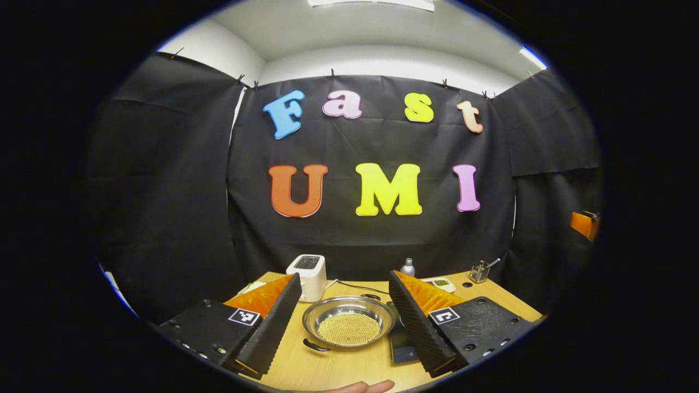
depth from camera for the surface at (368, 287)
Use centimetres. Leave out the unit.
66.3
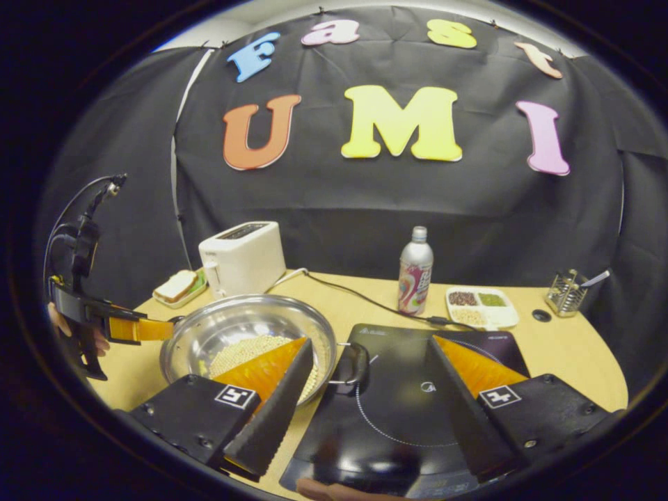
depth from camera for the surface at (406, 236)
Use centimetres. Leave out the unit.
65.1
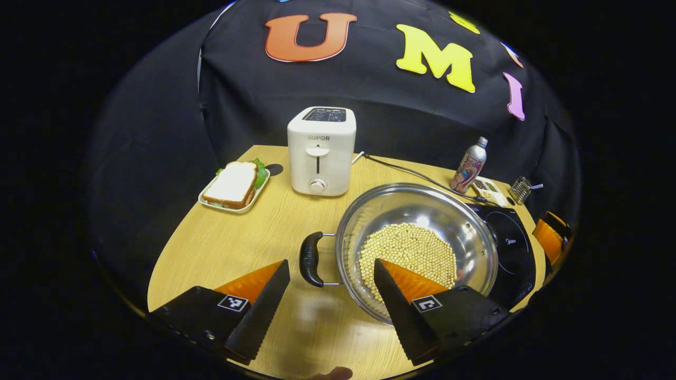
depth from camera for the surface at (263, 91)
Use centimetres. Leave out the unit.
43.0
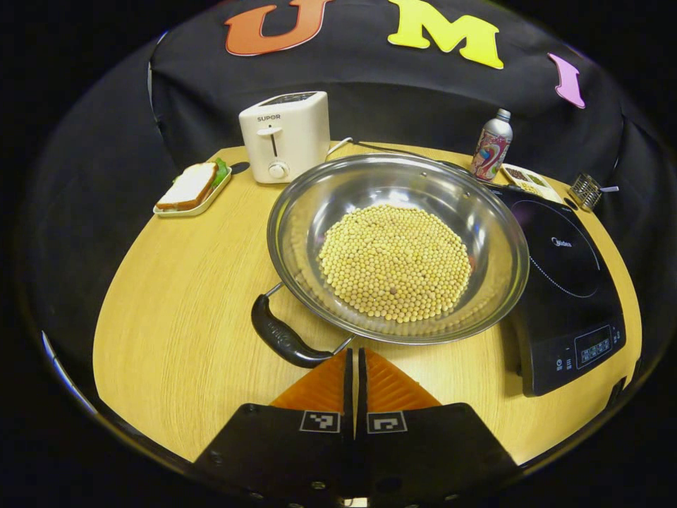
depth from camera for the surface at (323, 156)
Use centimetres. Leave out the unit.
38.4
